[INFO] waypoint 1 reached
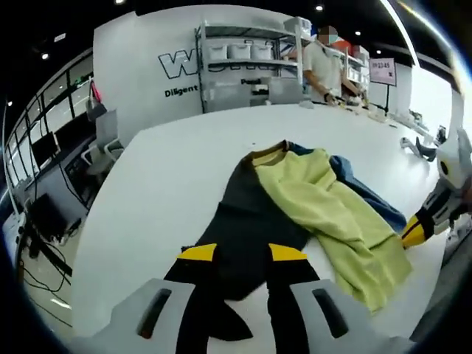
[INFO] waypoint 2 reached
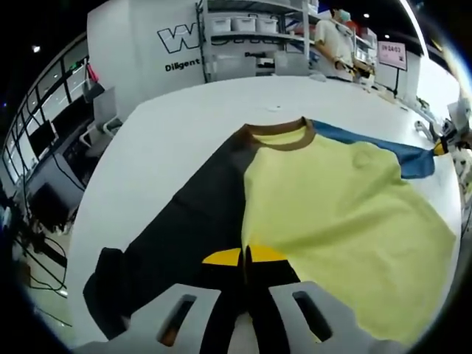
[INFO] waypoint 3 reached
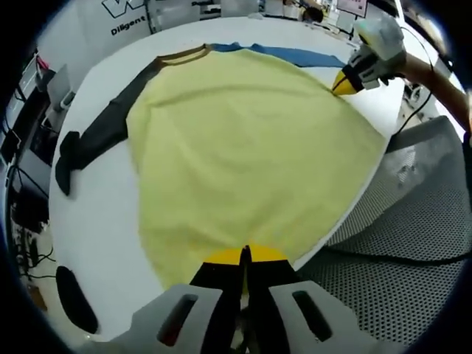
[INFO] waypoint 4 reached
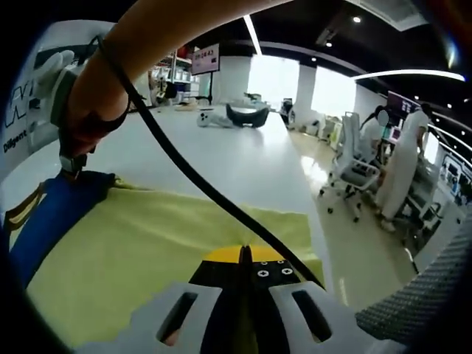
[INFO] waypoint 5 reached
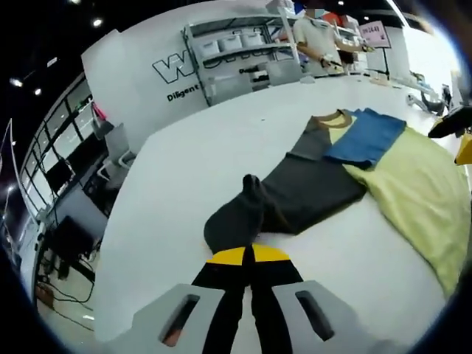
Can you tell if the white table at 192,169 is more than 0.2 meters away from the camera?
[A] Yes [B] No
[A] Yes
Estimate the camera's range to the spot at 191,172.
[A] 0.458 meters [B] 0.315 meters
[B] 0.315 meters
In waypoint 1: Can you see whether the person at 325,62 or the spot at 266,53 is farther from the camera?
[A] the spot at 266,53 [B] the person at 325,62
[A] the spot at 266,53
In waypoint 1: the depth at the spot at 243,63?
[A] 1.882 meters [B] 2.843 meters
[A] 1.882 meters
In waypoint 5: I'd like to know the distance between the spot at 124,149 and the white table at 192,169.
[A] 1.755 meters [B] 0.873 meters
[A] 1.755 meters
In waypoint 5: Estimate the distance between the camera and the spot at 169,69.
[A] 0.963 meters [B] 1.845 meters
[B] 1.845 meters
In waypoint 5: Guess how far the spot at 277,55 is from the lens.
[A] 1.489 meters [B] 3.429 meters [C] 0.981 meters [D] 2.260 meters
[D] 2.260 meters
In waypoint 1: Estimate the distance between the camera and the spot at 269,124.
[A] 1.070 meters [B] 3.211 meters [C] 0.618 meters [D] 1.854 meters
[C] 0.618 meters
